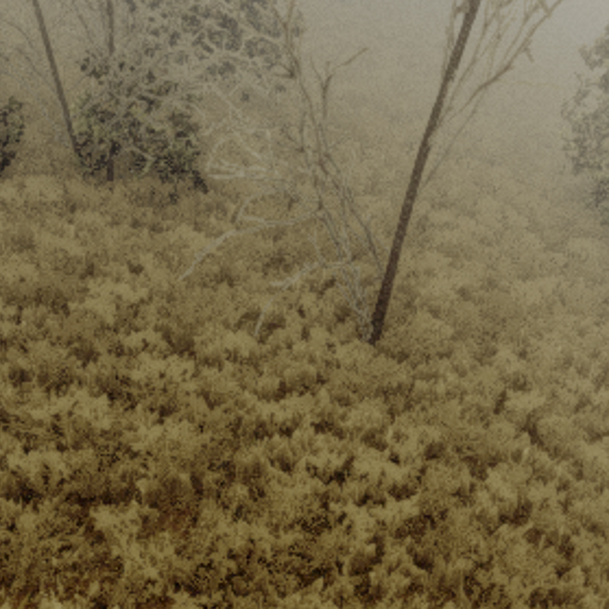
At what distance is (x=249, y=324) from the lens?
31.6 ft

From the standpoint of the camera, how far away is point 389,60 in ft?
75.1

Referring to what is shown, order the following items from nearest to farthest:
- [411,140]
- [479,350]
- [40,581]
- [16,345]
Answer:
[40,581] < [16,345] < [479,350] < [411,140]

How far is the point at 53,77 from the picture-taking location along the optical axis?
11.3 m

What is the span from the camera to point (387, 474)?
6926 mm

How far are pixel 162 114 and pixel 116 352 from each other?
4.25 meters

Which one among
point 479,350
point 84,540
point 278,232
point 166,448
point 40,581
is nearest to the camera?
point 40,581

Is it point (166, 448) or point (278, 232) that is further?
point (278, 232)

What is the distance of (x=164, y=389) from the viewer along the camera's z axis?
26.9 feet

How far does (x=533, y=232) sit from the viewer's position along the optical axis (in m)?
13.8

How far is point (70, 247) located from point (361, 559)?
18.8 feet

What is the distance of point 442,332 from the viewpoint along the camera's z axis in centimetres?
952

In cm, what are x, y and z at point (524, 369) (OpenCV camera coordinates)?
(307, 91, 926)

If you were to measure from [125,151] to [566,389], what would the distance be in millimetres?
7551

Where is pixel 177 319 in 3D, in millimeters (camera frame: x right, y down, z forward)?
(-1431, 224, 8807)

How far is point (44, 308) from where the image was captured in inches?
339

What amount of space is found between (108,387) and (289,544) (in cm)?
308

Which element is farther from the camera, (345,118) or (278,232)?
(345,118)

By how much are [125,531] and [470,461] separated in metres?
3.91

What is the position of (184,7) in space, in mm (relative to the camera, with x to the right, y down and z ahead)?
(-1503, -3976, 10406)

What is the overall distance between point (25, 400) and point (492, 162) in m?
14.1

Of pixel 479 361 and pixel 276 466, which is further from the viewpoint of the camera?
pixel 479 361
